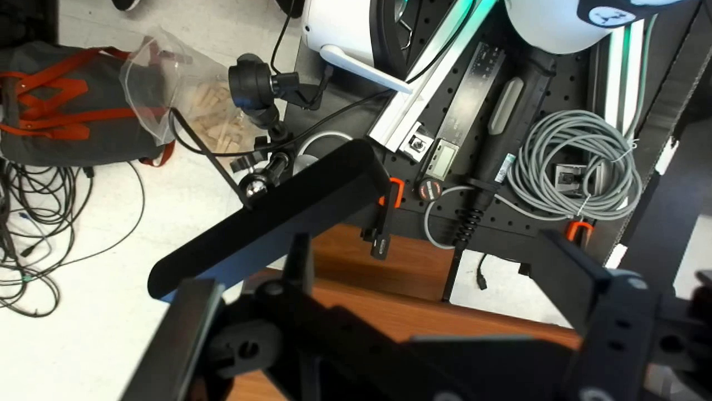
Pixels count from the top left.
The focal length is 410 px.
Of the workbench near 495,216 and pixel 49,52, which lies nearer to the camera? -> The workbench near 495,216.
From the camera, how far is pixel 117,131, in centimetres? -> ~111.0 cm.
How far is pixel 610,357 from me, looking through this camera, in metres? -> ~0.081 m.
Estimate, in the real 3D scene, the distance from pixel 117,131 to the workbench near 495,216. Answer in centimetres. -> ~102.6 cm.
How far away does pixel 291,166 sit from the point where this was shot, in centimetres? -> ~51.3 cm.
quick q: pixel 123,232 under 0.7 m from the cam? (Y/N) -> N.
